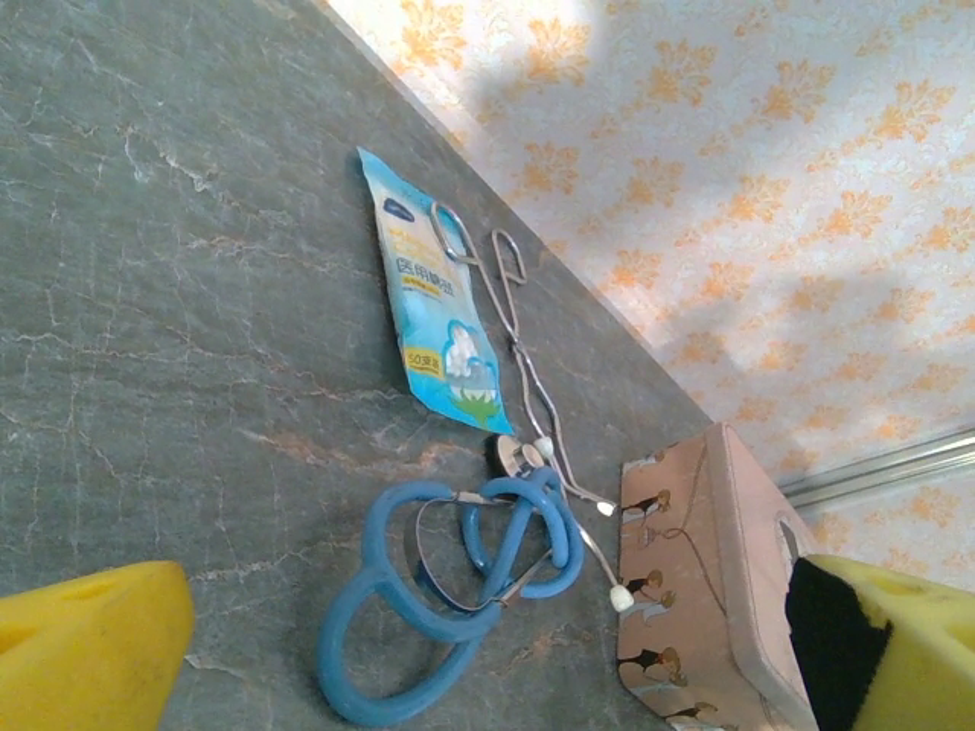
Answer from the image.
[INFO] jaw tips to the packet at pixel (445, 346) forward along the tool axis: 21.8 centimetres
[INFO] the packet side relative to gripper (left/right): Left
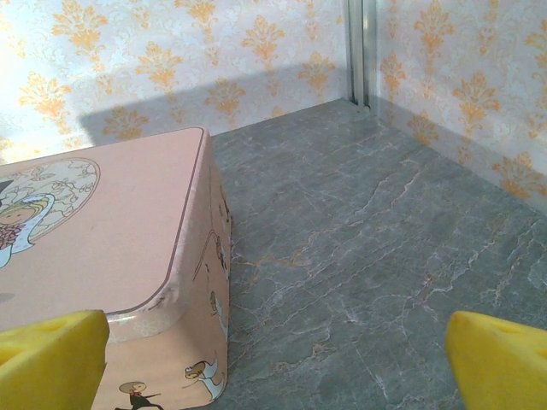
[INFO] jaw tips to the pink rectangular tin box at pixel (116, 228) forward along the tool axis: 7.7 centimetres
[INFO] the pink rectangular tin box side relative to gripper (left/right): Left
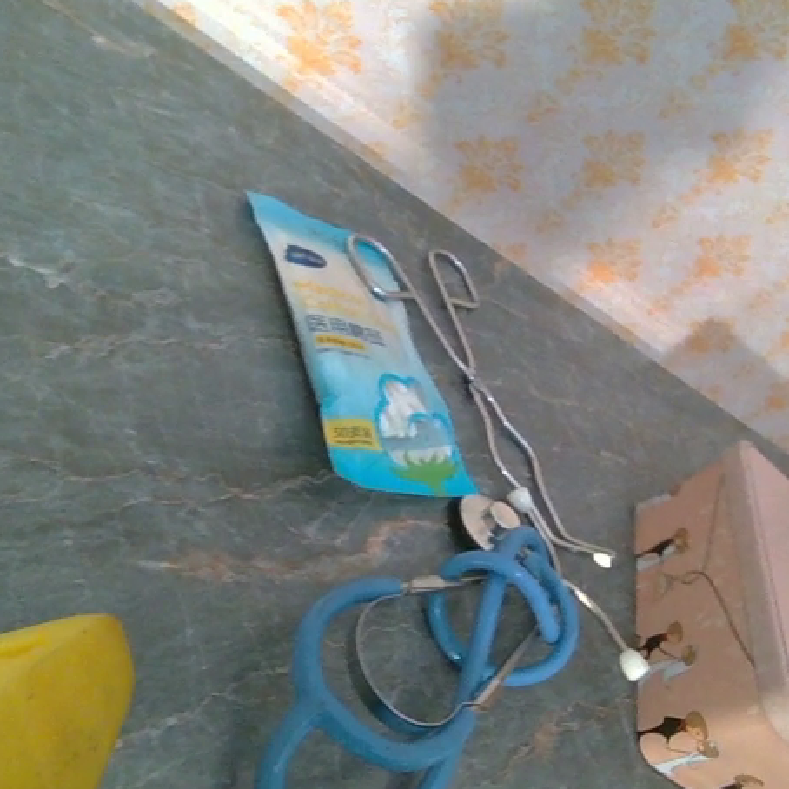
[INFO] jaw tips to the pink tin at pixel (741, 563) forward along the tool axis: 20.9 centimetres
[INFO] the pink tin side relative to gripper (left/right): Right
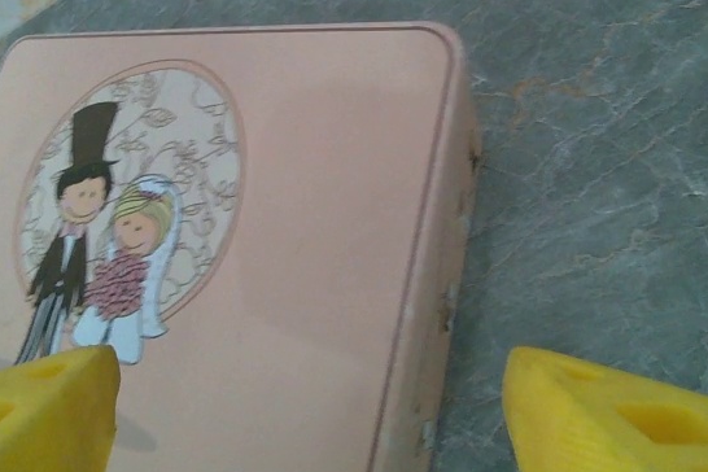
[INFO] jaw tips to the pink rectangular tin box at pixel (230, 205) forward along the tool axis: 9.0 centimetres
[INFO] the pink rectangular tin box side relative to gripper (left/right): Left
